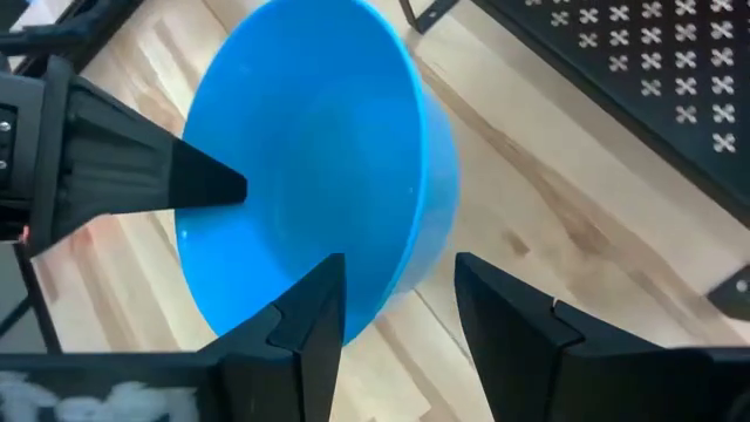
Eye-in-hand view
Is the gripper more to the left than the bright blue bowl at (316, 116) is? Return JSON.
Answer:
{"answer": false}
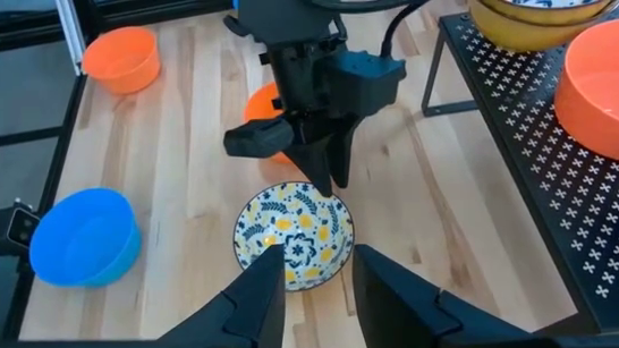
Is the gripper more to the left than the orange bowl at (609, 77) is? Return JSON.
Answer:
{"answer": true}
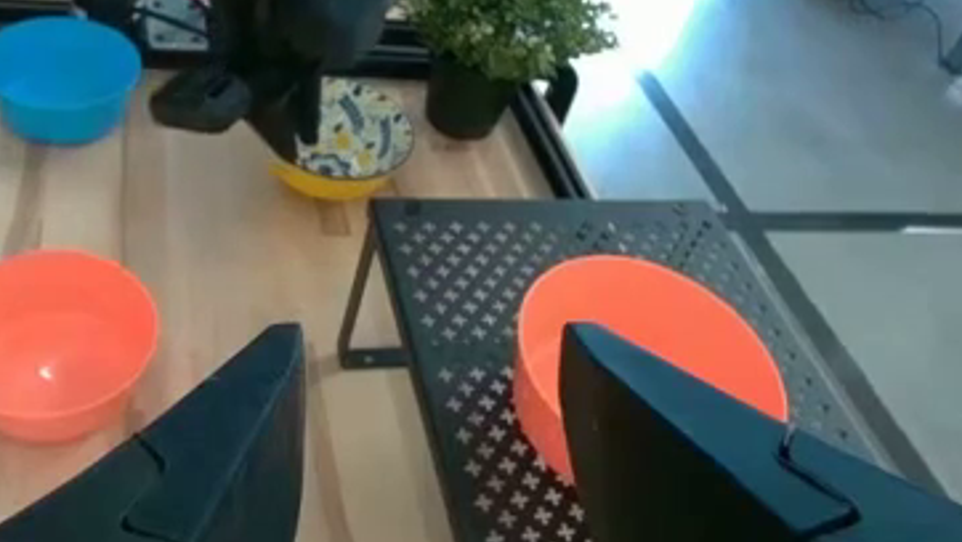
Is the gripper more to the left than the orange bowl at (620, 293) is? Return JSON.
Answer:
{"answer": true}
